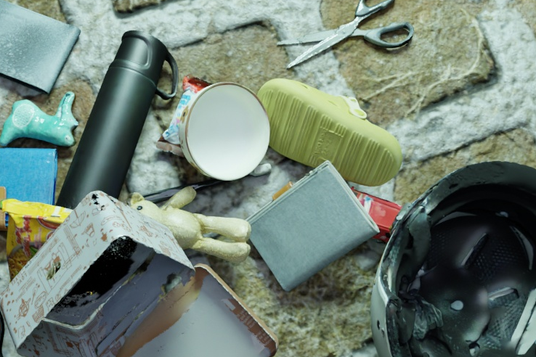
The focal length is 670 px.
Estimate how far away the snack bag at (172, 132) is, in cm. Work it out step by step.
Edge pixels: (197, 77), (169, 152)
Actual size across the view ≈ 10.0 cm
Size in pixels = √((197 − 169)² + (152 − 77)²) = 80 px
Distance = focal length × actual size ÷ size in pixels = 670 × 10.0 ÷ 80 = 83.8 cm
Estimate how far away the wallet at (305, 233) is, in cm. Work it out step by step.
Edge pixels: (262, 259), (356, 195)
Actual size across the view ≈ 13.3 cm
Size in pixels = √((356 − 262)² + (259 − 195)²) = 114 px
Distance = focal length × actual size ÷ size in pixels = 670 × 13.3 ÷ 114 = 78.2 cm
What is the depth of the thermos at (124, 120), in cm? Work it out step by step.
Edge pixels: (150, 35), (71, 208)
Actual size across the view ≈ 23.1 cm
Size in pixels = √((150 − 71)² + (208 − 35)²) = 190 px
Distance = focal length × actual size ÷ size in pixels = 670 × 23.1 ÷ 190 = 81.5 cm
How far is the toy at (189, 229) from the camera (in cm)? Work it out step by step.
Edge pixels: (135, 192), (245, 259)
Actual size across the view ≈ 15.1 cm
Size in pixels = √((245 − 135)² + (259 − 192)²) = 129 px
Distance = focal length × actual size ÷ size in pixels = 670 × 15.1 ÷ 129 = 78.4 cm
